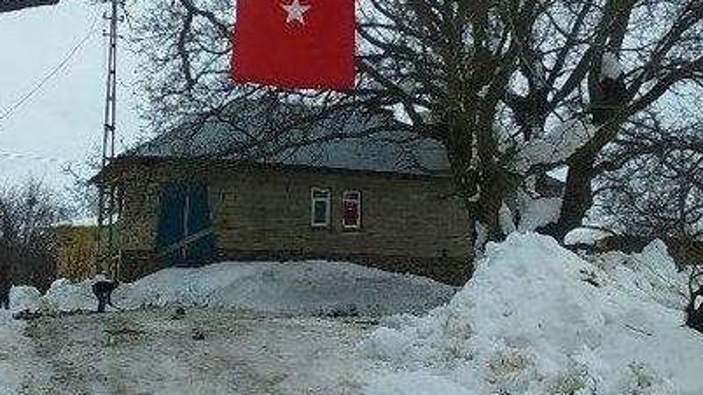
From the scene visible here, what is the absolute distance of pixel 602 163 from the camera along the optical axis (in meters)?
18.2

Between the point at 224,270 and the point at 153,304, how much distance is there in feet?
16.0

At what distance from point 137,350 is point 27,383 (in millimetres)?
2066

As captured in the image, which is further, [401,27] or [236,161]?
[236,161]

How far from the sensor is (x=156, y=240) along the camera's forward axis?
2913 cm

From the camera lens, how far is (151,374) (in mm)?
9524

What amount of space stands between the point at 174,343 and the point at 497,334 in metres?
3.99

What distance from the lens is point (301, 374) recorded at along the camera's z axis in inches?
376

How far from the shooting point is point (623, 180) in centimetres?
1772

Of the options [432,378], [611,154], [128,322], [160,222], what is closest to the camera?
[432,378]

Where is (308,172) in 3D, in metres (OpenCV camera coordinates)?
(-1.30, -0.77, 29.64)

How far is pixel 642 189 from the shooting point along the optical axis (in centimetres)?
1632

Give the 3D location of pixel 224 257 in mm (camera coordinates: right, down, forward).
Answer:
(-3619, 1722, 27951)

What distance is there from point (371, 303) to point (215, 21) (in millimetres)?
9692

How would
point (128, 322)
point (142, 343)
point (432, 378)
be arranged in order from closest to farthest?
point (432, 378), point (142, 343), point (128, 322)

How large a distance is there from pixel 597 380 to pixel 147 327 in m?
7.13

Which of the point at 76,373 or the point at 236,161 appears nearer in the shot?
the point at 76,373

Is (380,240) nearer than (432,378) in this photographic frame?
No

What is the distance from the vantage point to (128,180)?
69.1 ft

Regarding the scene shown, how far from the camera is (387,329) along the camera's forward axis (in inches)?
418

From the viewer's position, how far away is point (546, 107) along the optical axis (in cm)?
1786

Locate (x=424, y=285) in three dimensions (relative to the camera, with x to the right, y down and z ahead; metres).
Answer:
(1.89, 2.30, 25.93)

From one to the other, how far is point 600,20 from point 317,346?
7891mm
